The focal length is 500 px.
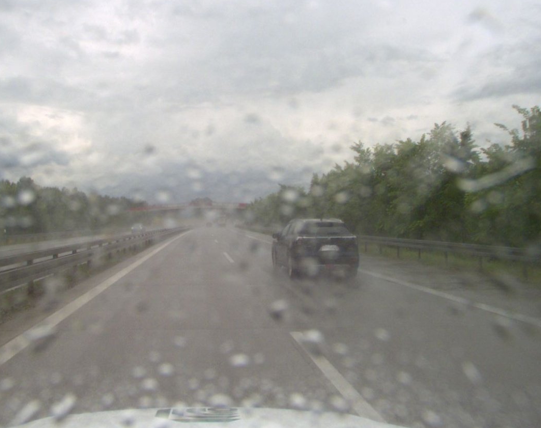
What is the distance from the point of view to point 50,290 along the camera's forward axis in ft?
35.3

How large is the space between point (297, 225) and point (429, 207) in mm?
16022

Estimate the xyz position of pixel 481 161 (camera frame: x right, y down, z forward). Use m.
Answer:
(8.90, -2.28, 23.82)

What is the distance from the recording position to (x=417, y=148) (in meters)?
25.2

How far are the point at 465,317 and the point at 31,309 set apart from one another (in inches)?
282

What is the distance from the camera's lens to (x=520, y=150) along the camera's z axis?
18.3 meters

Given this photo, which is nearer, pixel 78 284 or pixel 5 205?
pixel 78 284

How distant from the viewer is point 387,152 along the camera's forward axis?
3368cm

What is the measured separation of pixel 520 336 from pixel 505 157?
1336 centimetres

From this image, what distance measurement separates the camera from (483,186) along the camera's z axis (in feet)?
66.7

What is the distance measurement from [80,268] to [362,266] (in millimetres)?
10040

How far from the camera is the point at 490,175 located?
21282 mm

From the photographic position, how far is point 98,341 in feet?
20.0

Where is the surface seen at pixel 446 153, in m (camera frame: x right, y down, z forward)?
(7.65, -2.68, 24.39)

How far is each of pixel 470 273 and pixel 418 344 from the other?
9.23m

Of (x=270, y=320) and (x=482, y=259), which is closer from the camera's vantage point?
(x=270, y=320)

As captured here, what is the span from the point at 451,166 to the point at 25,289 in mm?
19013

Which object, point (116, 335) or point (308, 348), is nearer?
point (308, 348)

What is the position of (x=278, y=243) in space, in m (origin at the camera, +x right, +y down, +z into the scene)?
(0.06, 0.66, 11.46)

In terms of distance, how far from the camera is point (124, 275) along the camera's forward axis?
14.1 metres

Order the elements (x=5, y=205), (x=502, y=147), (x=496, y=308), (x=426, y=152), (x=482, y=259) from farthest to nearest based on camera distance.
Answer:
(x=5, y=205), (x=426, y=152), (x=502, y=147), (x=482, y=259), (x=496, y=308)

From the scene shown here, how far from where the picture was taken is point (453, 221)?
24.0 metres

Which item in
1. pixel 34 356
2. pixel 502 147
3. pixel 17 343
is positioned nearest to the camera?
pixel 34 356
